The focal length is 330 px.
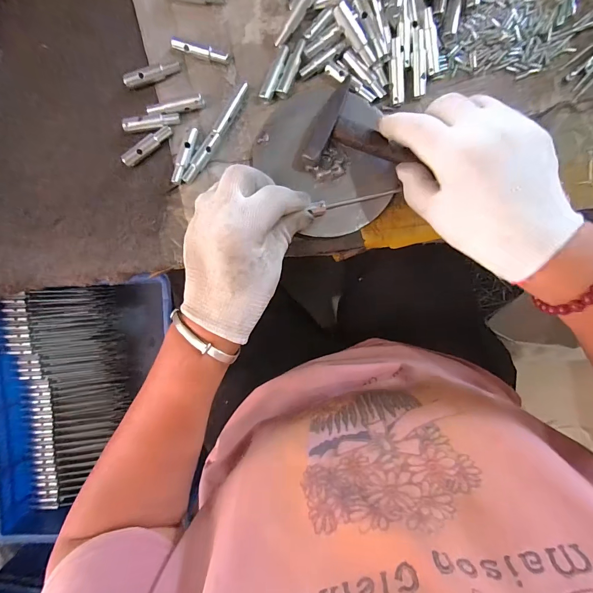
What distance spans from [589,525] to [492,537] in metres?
0.048

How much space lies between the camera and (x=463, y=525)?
0.183m

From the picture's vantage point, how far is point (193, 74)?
11.93 inches

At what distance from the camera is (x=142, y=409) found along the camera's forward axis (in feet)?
0.892

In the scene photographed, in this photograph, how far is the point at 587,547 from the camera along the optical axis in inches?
6.46

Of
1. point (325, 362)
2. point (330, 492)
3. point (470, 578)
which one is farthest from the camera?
point (325, 362)

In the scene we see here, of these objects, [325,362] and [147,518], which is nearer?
[147,518]

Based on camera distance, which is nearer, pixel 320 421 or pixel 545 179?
pixel 545 179

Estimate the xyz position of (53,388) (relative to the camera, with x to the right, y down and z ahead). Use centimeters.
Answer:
(-39.5, 15.0, 54.2)

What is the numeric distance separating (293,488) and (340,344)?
0.303 meters

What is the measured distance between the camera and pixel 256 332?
1.512 ft

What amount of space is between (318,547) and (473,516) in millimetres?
89

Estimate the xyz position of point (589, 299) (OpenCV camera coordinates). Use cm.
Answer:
(18.6, 0.2, 21.1)

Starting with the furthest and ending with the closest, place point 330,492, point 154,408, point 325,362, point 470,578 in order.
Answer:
point 325,362 → point 154,408 → point 330,492 → point 470,578

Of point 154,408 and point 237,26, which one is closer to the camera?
point 154,408

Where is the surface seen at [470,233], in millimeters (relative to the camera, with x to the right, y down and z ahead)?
(124, -44, 237)

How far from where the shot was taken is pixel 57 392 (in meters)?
0.545

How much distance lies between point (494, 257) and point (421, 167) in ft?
0.274

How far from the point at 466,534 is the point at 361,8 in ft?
1.255

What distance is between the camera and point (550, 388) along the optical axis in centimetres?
96.5

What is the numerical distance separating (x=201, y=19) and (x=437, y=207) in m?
0.274

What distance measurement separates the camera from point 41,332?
1.693 feet

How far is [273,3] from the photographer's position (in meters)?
0.301
